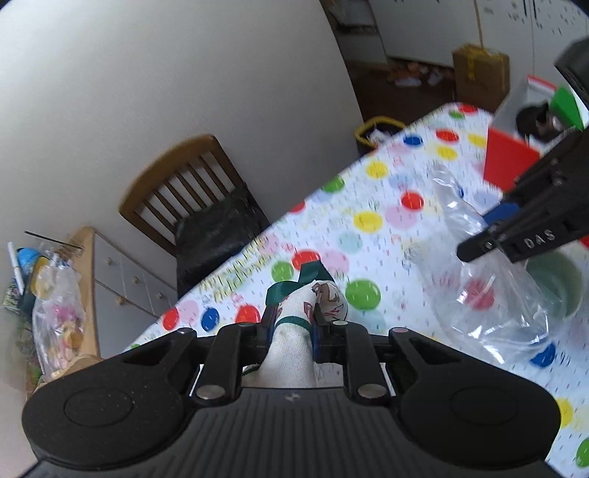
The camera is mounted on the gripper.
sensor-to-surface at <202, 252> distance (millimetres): 857
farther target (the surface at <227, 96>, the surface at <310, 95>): surface at <310, 95>
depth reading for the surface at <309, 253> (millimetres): 410
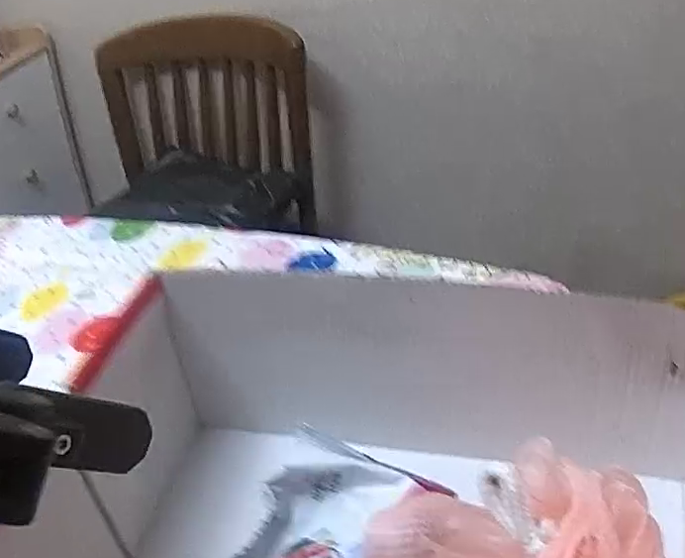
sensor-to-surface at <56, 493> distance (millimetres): 276
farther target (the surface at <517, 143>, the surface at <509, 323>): surface at <517, 143>
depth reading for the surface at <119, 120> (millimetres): 1291
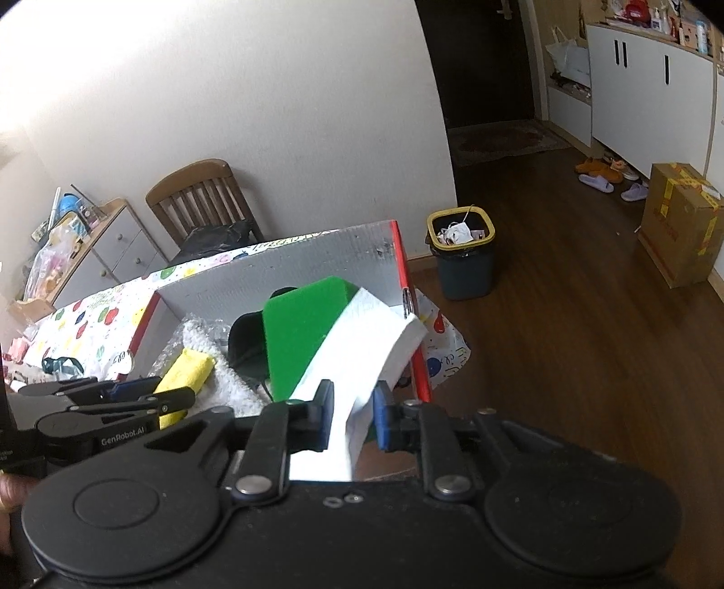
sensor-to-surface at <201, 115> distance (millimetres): 897
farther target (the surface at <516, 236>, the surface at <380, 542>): surface at <516, 236>
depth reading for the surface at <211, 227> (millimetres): 1149
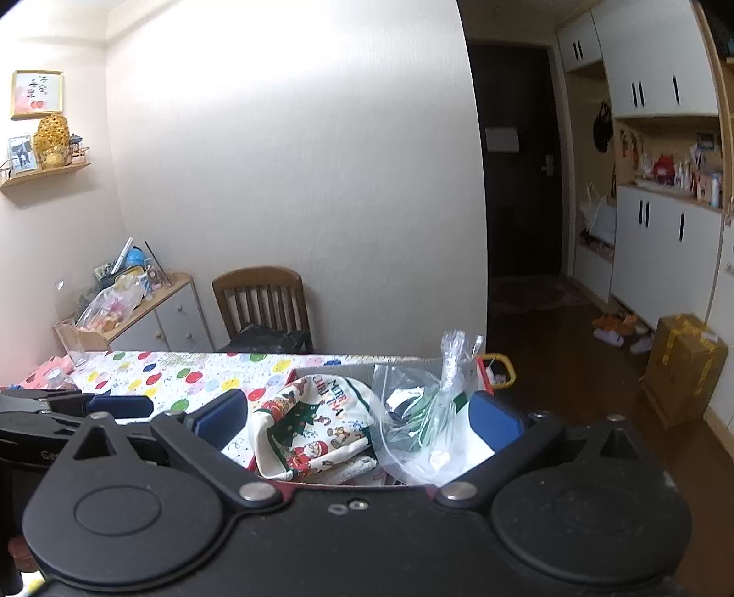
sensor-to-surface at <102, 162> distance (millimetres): 1100
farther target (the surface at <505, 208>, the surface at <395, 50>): surface at <505, 208>
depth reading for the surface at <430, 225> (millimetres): 1196
